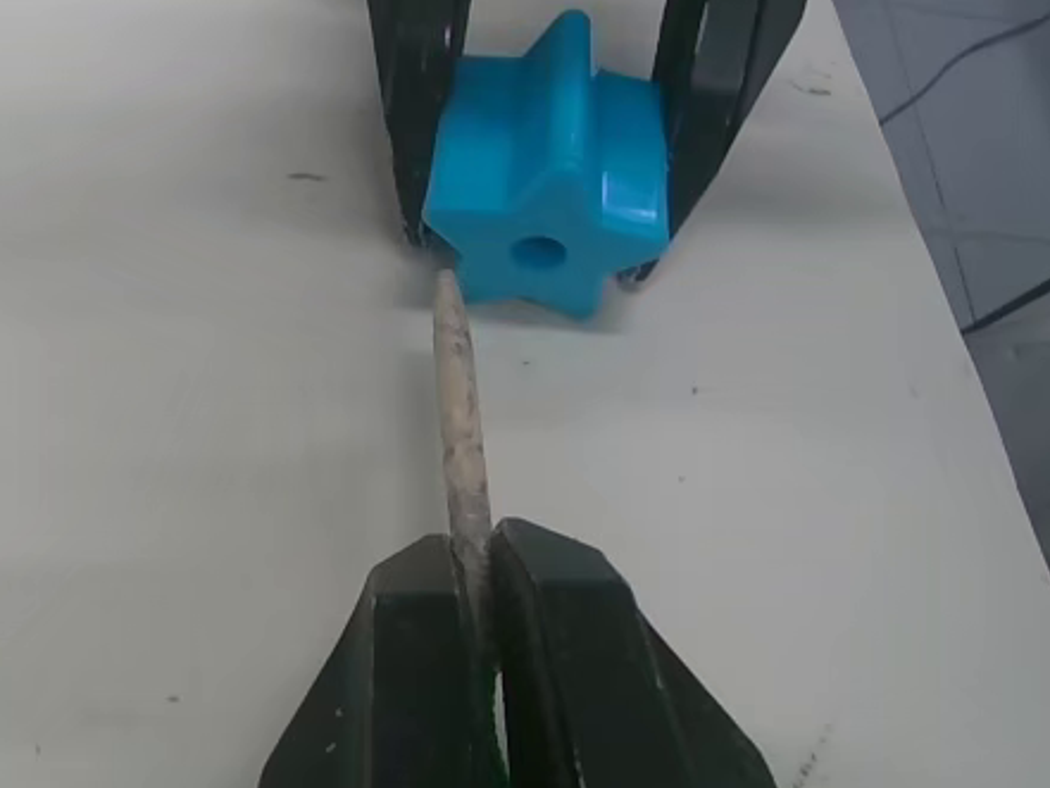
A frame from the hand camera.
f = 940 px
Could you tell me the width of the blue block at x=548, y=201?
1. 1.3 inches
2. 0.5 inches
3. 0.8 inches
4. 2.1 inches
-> 1
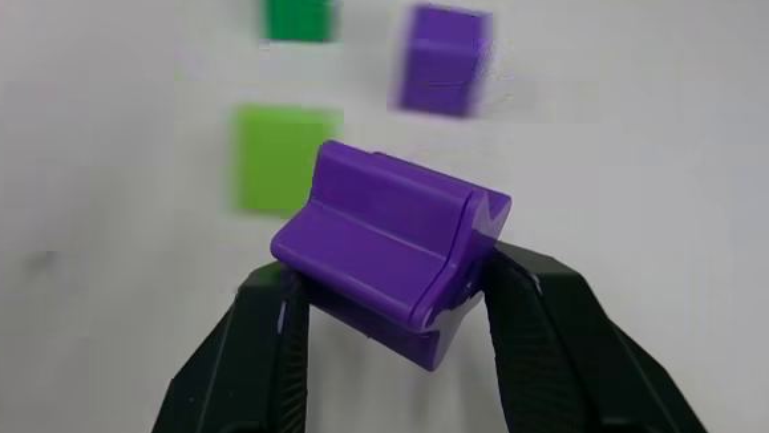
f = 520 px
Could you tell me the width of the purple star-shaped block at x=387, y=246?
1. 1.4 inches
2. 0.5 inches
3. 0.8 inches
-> 1
